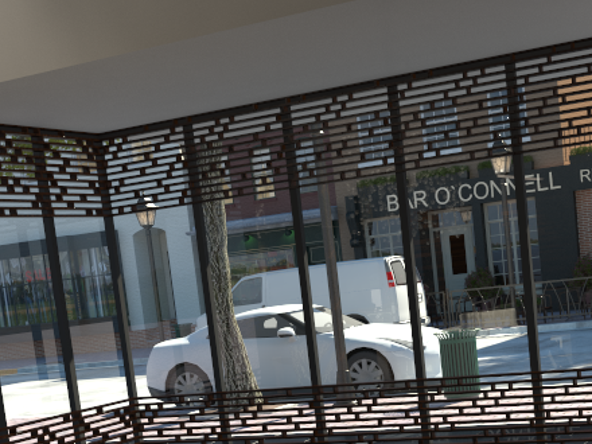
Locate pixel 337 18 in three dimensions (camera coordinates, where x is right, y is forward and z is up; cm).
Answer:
(22, 644, 104)

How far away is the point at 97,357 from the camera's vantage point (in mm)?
9350

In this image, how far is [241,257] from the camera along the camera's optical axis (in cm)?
912

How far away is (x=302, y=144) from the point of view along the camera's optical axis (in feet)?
29.1

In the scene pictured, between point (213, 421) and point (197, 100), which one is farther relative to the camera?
point (213, 421)

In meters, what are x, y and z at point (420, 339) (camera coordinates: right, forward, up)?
(0.90, 8.39, -0.85)

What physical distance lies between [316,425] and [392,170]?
199cm

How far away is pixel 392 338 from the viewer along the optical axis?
335 inches

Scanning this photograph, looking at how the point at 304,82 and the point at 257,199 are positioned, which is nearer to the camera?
the point at 304,82

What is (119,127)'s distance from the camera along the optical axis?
9.43 m

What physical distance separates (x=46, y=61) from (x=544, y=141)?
3237 mm

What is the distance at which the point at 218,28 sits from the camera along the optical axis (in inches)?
254

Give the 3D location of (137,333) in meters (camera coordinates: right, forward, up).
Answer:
(-1.30, 9.59, -0.91)

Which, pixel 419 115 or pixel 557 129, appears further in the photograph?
pixel 419 115

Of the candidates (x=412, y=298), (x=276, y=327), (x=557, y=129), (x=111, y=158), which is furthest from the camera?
(x=111, y=158)

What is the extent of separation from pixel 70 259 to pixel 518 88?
3661 mm

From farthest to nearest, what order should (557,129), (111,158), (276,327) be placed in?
(111,158) > (276,327) > (557,129)

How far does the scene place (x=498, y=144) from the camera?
814 cm

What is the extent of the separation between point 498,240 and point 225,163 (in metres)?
2.22

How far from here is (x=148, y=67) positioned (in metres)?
7.22

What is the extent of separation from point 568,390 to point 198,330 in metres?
3.04

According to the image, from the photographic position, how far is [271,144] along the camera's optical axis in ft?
29.2

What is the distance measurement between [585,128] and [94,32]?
10.6ft
